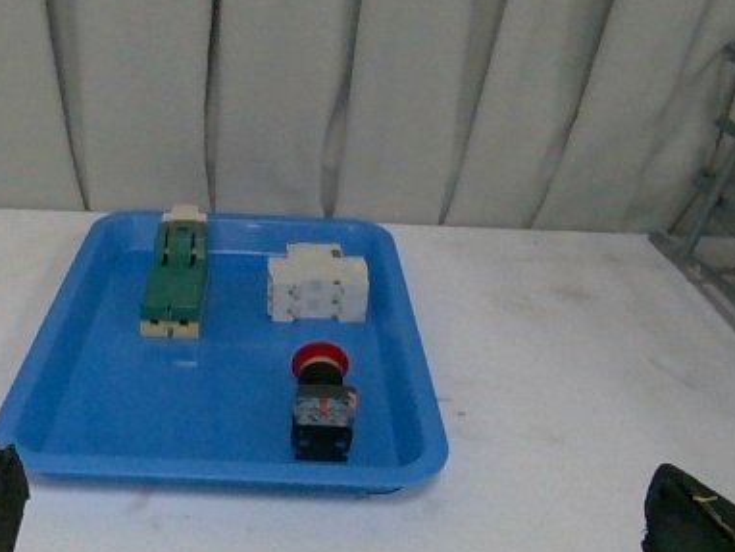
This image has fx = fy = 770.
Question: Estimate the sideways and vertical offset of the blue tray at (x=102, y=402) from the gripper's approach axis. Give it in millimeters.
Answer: left by 109, down by 250

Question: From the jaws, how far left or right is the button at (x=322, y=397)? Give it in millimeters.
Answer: right by 34

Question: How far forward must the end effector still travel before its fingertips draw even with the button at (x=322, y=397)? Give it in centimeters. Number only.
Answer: 30.3

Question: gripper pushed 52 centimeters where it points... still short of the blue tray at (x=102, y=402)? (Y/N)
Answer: N

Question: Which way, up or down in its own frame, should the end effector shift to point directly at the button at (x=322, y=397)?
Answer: down

